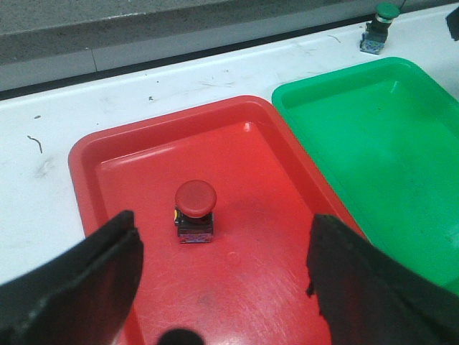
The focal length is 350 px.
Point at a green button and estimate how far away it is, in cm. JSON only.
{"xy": [384, 14], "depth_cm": 56.3}
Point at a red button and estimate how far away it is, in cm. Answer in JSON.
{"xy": [195, 197], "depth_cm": 32.4}
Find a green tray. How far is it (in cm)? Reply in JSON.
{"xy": [376, 125], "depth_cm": 50.8}
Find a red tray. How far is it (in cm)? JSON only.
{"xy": [233, 289], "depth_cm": 35.1}
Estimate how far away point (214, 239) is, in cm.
38.1
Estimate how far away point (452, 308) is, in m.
0.066
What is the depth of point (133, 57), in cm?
51.9
